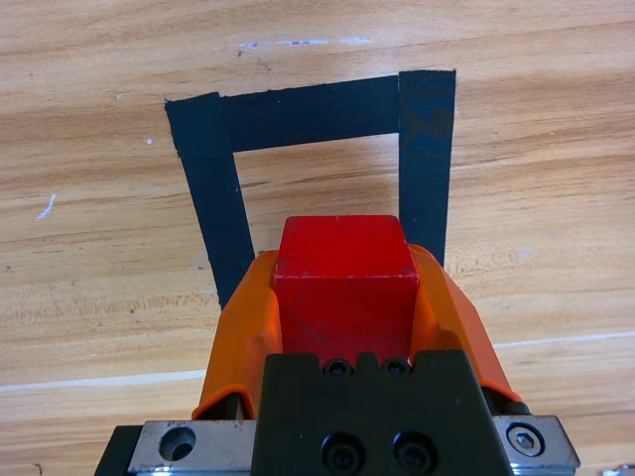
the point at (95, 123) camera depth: 5.5 inches
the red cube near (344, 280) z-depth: 4.3 inches
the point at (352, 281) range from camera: 4.3 inches
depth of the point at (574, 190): 6.1 inches
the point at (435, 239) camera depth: 6.5 inches
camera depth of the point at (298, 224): 5.3 inches
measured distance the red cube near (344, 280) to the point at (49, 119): 4.8 inches
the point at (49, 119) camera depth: 5.5 inches
